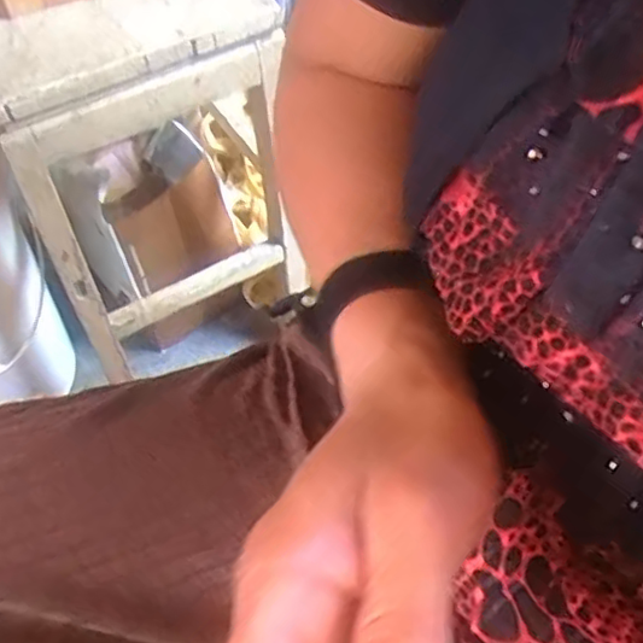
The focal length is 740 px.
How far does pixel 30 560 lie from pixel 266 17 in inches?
18.52

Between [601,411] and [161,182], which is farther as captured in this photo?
[161,182]

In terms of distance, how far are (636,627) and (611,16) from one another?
18.8cm

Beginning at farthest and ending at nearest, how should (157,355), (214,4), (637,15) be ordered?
(157,355)
(214,4)
(637,15)

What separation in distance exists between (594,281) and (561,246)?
18 mm

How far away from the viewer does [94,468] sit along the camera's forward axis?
0.36 meters

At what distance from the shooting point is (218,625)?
358 mm

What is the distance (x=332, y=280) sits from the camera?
10.70 inches

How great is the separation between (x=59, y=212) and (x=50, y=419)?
306mm

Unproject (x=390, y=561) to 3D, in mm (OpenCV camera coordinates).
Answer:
(17, 58, 183)

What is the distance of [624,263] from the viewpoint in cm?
18.6

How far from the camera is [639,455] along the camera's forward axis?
19.7cm

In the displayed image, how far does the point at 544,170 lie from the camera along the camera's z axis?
204 mm

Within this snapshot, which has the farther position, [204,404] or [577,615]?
[204,404]

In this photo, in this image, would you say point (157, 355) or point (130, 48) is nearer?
point (130, 48)

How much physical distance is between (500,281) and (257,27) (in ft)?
1.59

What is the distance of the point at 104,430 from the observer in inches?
14.35

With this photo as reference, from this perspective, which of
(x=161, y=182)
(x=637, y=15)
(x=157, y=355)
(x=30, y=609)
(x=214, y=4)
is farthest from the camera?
(x=161, y=182)

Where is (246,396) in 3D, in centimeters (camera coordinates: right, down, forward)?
(-4.0, 3.9, 39.1)

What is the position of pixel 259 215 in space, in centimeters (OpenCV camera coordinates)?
(-8.1, -14.0, 97.3)

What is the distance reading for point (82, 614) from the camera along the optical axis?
0.36 m

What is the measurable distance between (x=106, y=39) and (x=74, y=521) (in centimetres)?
40.0

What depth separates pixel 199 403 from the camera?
38.8 centimetres
